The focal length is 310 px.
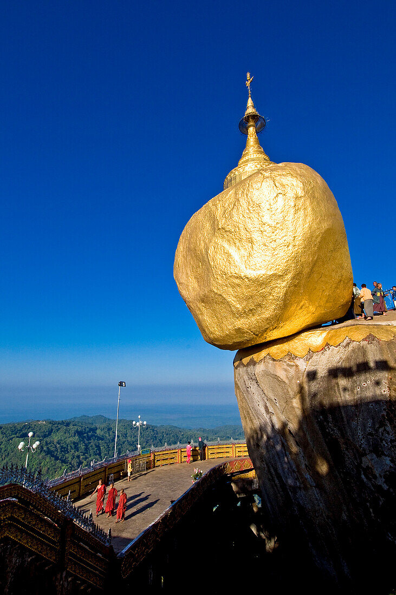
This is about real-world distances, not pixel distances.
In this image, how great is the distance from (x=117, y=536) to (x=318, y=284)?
28.5ft

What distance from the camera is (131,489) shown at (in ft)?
43.4

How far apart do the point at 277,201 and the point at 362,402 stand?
405 centimetres

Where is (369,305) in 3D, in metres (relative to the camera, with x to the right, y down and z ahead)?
(4.11, 0.19, 7.48)

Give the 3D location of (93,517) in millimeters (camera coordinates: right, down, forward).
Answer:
(-3379, 7154, 10117)

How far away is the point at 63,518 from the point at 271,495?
5138 millimetres

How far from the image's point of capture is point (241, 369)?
791cm

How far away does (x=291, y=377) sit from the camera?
6.36 metres

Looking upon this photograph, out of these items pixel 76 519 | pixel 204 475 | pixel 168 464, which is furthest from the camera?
pixel 168 464

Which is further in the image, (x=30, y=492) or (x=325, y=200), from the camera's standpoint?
(x=325, y=200)

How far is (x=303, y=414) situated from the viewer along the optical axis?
612cm

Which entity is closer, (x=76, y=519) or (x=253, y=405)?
(x=76, y=519)

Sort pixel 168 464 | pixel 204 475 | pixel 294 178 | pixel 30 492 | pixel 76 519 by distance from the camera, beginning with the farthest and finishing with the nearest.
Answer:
pixel 168 464 > pixel 204 475 > pixel 294 178 > pixel 76 519 > pixel 30 492

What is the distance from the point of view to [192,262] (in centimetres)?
761

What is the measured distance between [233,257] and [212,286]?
2.66ft

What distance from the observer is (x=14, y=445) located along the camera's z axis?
7262 cm

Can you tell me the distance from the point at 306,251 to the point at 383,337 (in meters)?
2.12

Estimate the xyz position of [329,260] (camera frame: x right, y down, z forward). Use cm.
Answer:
(277, -78, 656)

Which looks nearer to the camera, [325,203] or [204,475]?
[325,203]

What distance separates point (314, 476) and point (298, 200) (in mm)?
5510

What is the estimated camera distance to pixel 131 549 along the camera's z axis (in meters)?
6.28

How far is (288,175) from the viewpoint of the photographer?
6.57 meters

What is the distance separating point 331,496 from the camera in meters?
5.93
